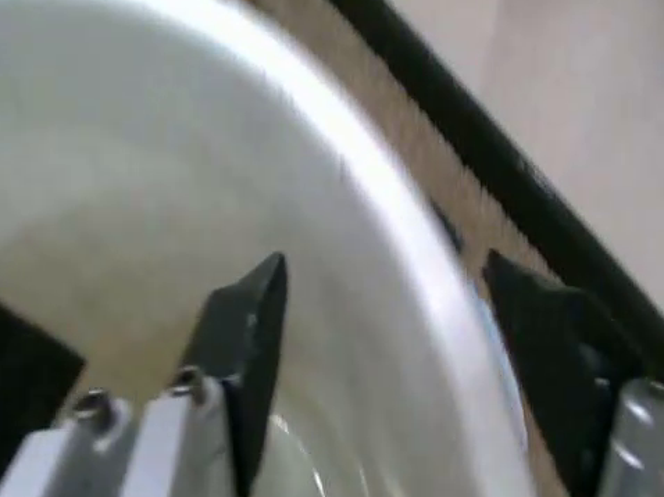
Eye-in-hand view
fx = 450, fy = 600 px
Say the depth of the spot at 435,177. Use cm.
About 41.0 centimeters from the camera.
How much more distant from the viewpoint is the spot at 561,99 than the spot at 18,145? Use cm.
Just about 14.0 centimeters.
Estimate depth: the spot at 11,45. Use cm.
Roughly 13.6 centimeters from the viewpoint.
